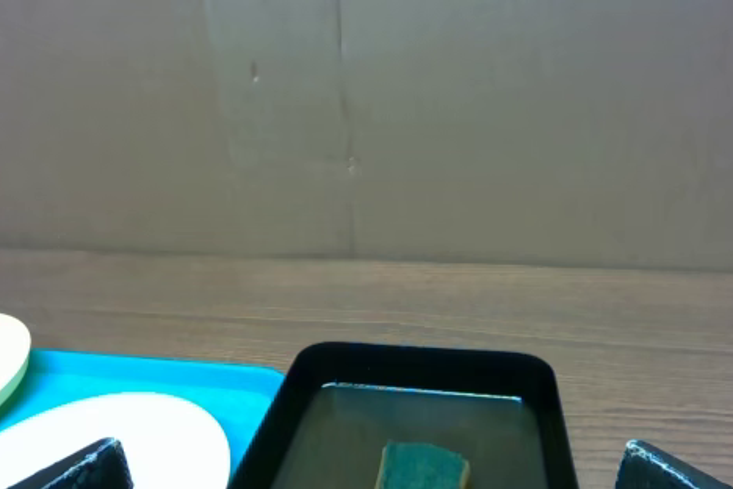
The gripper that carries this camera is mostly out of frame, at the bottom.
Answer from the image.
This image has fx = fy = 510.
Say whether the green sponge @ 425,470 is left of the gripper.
No.
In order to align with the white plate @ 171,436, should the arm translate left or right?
left
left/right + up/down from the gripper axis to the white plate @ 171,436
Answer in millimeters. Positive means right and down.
[-140, 175]
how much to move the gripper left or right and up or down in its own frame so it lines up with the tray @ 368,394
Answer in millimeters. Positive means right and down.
[-3, 177]
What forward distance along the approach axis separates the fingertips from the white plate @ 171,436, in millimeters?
204
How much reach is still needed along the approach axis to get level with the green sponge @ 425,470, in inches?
5.9
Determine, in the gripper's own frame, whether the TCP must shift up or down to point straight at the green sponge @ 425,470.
down
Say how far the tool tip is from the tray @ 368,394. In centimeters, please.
31.0
